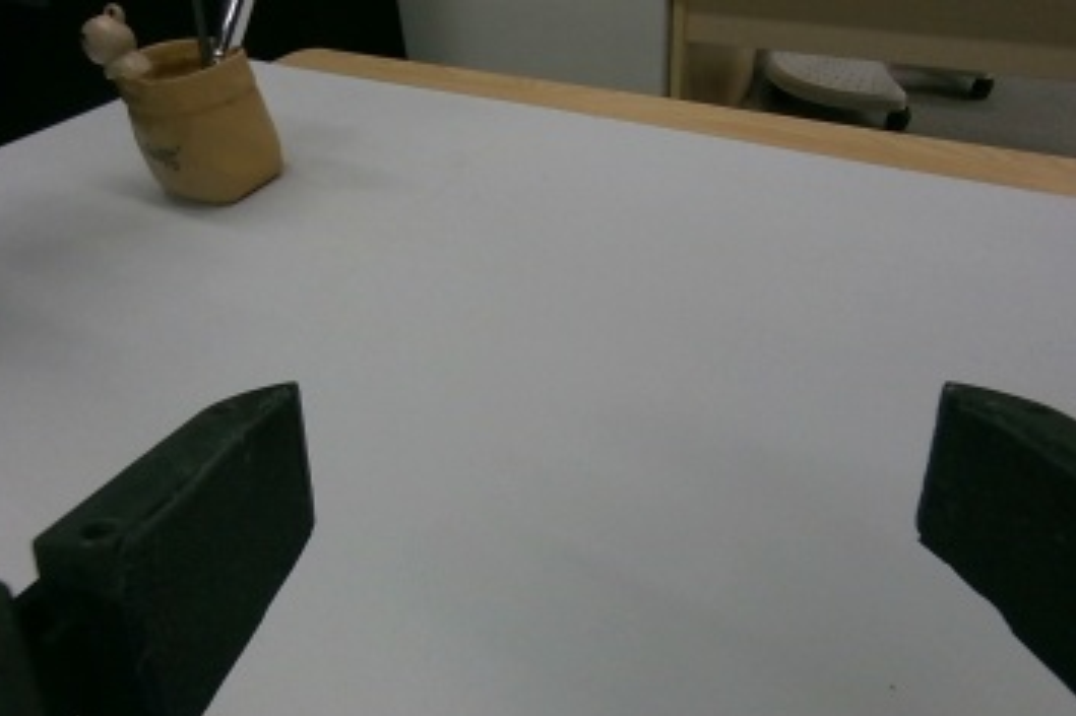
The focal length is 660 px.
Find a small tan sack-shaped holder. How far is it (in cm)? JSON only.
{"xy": [196, 111], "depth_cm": 37.2}
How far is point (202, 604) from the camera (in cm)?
6.4
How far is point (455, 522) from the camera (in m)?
0.23
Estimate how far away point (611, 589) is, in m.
0.20
